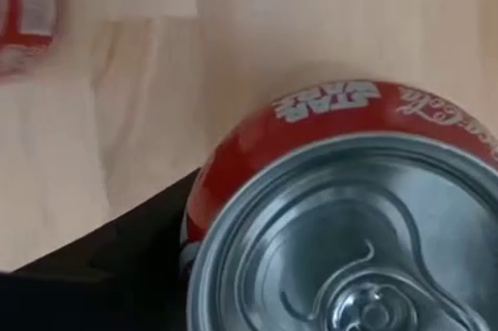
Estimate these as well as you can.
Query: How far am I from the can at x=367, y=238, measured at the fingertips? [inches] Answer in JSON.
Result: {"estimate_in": 1.6}
